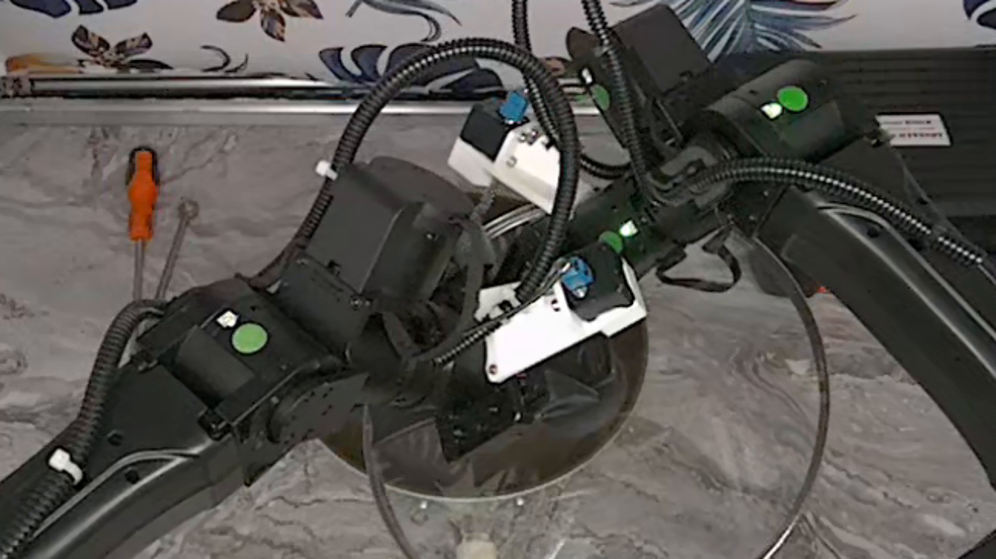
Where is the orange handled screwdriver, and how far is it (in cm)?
(143, 189), 115.0 cm
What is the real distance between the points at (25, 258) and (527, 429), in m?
0.699
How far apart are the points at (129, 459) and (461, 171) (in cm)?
31.5
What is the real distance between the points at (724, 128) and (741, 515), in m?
0.495
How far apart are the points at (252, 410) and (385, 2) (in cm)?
75.5
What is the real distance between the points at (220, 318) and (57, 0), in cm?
79.1
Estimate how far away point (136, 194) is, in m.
1.151
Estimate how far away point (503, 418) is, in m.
0.619
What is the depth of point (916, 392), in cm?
54.9
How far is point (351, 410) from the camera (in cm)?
54.6
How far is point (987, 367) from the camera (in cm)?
50.9
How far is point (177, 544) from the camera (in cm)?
93.5
